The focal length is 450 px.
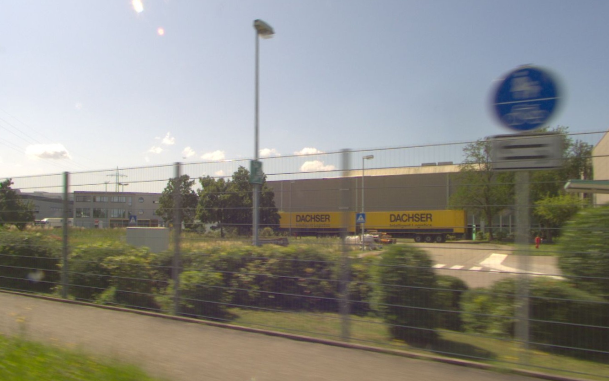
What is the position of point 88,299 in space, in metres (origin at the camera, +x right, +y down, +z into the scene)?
(-4.47, 2.17, 8.80)

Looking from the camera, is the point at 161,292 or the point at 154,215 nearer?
the point at 154,215

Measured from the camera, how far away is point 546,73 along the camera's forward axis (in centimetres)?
441

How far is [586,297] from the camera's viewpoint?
6.18 meters

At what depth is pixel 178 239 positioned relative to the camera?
20.1ft

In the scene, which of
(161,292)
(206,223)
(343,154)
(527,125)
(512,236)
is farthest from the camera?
(512,236)

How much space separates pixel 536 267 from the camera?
2783 cm

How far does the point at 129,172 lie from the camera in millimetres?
6668

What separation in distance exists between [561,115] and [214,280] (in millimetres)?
5440

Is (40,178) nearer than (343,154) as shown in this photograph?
No

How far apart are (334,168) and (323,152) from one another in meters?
0.23

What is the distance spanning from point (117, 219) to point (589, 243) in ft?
22.4

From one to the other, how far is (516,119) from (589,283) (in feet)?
11.7

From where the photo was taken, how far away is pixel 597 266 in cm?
644

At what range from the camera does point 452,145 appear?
465 cm

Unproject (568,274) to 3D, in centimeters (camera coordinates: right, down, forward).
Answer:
(382, 119, 692)

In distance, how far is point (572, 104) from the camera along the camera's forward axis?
4640 millimetres

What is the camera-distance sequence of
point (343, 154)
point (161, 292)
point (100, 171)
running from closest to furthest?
point (343, 154) → point (100, 171) → point (161, 292)

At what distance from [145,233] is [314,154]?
14865 millimetres

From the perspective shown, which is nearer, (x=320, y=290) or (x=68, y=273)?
(x=68, y=273)

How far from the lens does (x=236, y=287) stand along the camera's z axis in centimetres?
887

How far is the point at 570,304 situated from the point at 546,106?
3146 mm

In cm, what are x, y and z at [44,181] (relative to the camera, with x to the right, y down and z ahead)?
(-463, -15, 758)
